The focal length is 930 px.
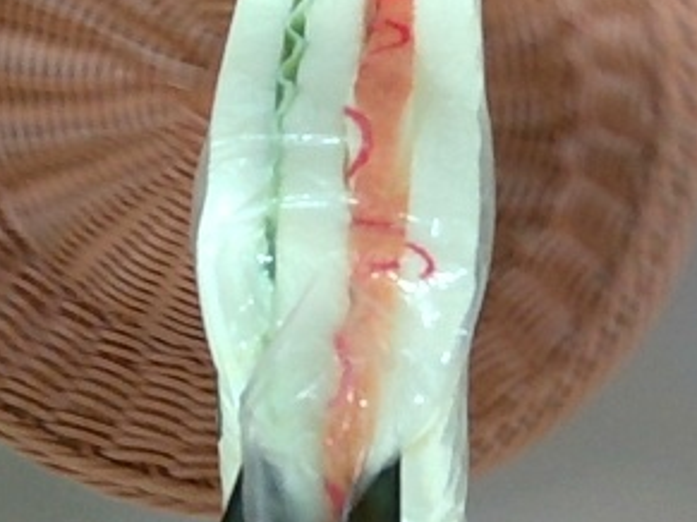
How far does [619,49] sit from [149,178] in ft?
0.556

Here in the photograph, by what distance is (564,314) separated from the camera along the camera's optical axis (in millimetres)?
308

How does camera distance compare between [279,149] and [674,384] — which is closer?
[279,149]

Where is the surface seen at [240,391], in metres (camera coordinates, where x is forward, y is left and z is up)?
(0.159, 0.018, -0.022)

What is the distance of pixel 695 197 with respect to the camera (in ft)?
0.892

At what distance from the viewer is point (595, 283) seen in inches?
11.77

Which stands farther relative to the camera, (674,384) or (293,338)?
(674,384)

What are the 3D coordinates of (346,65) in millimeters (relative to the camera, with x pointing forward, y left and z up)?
(179, 0, 38)

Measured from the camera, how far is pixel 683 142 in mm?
266

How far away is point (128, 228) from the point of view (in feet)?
1.136

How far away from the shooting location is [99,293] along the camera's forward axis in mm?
357

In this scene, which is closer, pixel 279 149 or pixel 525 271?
pixel 279 149

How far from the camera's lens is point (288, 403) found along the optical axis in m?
0.151

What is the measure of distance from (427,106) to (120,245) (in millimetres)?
204

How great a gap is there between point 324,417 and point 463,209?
4.4 centimetres

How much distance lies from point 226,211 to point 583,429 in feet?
0.810

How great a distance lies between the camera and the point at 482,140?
0.556 ft

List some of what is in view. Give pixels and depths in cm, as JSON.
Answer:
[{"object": "sandwich", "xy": [343, 202], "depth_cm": 16.5}]
